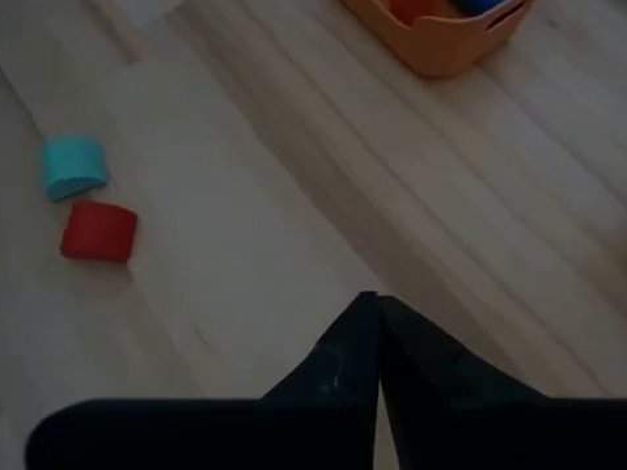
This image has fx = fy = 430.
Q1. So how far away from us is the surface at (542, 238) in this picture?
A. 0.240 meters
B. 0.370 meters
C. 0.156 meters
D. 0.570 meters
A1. A

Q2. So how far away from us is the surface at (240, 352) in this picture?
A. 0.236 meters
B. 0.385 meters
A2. A

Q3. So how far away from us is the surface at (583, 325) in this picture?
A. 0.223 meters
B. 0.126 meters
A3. A

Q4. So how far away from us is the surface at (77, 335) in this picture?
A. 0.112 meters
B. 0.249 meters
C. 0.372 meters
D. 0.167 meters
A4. B

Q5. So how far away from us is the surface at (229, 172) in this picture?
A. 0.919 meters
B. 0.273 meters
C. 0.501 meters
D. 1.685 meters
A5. B

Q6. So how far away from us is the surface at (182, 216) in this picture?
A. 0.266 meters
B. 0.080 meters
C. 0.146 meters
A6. A

